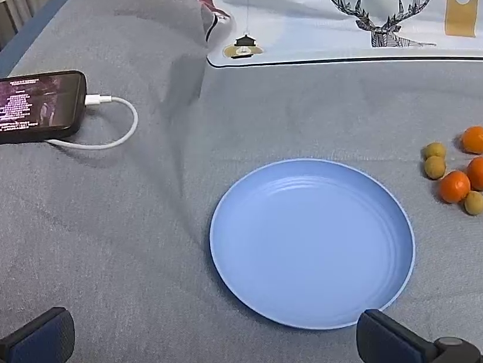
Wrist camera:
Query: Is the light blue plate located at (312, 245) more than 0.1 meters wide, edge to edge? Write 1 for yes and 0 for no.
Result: 1
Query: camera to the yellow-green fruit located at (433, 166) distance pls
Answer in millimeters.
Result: 464 millimeters
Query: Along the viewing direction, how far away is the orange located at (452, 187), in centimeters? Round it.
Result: 43 centimeters
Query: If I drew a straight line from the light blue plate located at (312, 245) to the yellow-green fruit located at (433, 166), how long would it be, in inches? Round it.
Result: 7 inches
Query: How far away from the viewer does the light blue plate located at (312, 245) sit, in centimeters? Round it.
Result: 42 centimeters
